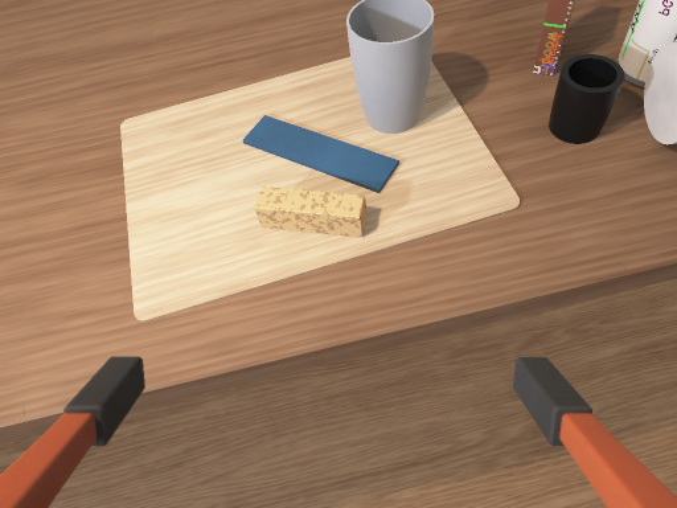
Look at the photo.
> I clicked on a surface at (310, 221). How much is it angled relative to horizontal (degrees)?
90
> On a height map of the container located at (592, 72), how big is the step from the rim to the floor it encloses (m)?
0.047
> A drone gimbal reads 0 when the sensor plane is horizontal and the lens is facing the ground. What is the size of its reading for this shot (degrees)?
34
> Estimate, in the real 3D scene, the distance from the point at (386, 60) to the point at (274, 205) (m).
0.124
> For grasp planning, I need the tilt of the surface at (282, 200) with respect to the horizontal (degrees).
0
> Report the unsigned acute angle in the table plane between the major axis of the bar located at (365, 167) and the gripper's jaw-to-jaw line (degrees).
31
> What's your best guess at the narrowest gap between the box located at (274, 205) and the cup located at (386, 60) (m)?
0.079
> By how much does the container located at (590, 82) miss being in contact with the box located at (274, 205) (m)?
0.158
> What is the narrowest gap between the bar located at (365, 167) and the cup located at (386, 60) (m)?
0.023
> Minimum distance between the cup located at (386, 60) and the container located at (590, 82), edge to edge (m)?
0.091
